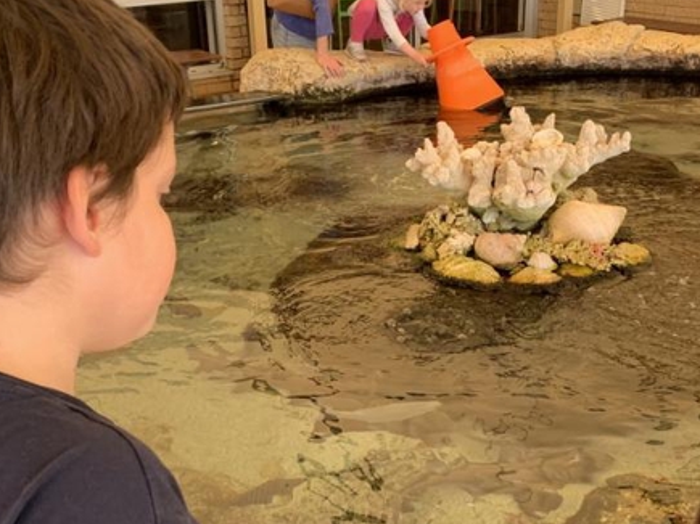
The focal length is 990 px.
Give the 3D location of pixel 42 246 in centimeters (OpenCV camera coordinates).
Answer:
(-24, -1, 77)

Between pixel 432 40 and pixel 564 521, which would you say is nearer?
pixel 564 521

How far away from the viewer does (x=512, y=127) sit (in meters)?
4.56

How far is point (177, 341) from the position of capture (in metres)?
3.68

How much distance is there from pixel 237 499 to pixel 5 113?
6.75ft

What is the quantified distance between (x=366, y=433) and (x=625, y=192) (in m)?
2.80

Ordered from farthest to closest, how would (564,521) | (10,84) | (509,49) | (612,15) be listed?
(612,15) > (509,49) > (564,521) > (10,84)

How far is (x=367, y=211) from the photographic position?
5107 mm

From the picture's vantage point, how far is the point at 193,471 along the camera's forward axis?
2.78 m

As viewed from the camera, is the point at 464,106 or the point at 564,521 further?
the point at 464,106

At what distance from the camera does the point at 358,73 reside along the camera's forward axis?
24.3ft

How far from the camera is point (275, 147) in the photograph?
253 inches

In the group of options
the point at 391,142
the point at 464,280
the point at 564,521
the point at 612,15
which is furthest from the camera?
the point at 612,15

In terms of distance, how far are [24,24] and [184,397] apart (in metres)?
2.60

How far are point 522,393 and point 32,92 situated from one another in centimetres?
262

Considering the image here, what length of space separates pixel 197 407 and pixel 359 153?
3.26 metres

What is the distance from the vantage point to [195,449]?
2.90m

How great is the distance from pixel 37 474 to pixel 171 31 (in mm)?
8706

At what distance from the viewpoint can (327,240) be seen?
4699 millimetres

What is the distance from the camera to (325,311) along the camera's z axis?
389cm

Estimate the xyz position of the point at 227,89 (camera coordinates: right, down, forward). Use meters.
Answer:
(-1.07, -1.51, 8.88)

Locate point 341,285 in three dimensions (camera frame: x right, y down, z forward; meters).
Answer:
(-0.03, 0.10, 4.14)
